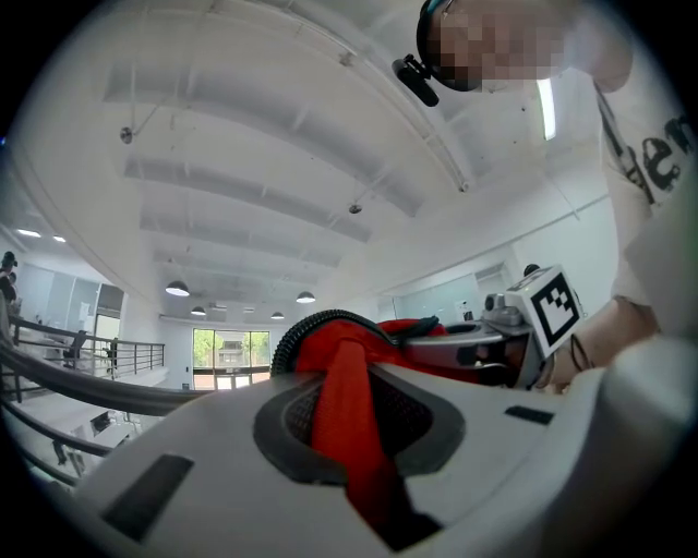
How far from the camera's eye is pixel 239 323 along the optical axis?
17.454 ft

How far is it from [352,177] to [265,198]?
1.776 m

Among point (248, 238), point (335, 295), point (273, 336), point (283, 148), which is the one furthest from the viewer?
point (273, 336)

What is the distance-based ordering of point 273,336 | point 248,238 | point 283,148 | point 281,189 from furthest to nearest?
point 273,336
point 248,238
point 281,189
point 283,148

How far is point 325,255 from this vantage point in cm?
518.8

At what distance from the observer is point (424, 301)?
5.229m

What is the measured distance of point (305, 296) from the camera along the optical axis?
13.668 feet

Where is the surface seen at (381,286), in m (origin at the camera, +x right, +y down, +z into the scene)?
(0.792, 0.184, 4.194)

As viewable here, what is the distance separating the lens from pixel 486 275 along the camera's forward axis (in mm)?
4325

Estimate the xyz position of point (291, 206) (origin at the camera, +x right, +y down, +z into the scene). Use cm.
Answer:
(-124.5, -154.2, 321.7)

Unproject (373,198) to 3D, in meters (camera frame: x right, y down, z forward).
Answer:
(0.478, -1.665, 3.195)

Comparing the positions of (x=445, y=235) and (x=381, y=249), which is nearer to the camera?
(x=445, y=235)

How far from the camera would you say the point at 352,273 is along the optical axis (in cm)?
497.1

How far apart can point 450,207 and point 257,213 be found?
4.116 meters

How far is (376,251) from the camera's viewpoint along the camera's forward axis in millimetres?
4375

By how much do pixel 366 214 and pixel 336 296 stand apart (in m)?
2.888

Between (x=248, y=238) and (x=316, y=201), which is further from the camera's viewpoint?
(x=248, y=238)

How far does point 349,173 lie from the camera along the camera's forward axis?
2.415 meters

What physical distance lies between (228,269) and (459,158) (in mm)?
6312

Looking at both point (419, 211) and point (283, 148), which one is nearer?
point (283, 148)

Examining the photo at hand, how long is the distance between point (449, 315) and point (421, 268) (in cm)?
235.0

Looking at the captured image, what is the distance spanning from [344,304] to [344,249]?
5.837 ft

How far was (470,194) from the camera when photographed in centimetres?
264.8
